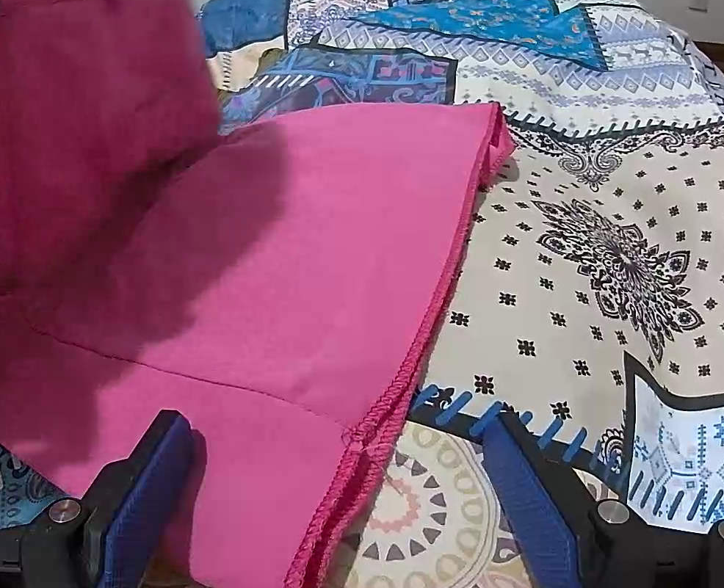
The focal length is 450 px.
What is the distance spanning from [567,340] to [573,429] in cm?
3.6

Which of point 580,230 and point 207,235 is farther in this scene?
point 580,230

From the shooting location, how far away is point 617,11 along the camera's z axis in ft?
1.180

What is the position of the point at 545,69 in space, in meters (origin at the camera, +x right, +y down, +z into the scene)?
(0.159, -0.192, 0.333)

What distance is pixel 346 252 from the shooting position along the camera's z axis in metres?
0.158

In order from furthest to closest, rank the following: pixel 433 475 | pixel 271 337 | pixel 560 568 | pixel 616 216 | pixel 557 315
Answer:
pixel 616 216
pixel 557 315
pixel 271 337
pixel 433 475
pixel 560 568

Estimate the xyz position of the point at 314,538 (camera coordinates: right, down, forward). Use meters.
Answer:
(-0.010, 0.053, 0.088)

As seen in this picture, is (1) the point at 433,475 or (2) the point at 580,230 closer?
(1) the point at 433,475

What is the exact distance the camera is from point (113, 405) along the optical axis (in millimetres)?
118

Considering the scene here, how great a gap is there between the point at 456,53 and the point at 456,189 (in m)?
0.235

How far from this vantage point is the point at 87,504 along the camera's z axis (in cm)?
6.8

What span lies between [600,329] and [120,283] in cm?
18.3

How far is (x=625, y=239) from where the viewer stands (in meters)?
0.223

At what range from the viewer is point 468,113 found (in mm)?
226

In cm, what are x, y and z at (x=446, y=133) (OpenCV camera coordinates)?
(4.2, -7.9, 21.2)

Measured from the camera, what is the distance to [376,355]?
0.130 metres

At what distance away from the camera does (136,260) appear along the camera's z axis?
15.8cm

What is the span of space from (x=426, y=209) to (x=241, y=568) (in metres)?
0.139

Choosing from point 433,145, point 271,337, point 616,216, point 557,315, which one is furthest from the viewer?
point 616,216

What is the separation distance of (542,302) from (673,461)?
92mm

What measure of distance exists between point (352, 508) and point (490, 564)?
1.47 inches

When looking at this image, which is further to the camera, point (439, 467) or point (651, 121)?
point (651, 121)

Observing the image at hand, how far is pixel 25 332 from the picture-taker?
133 mm
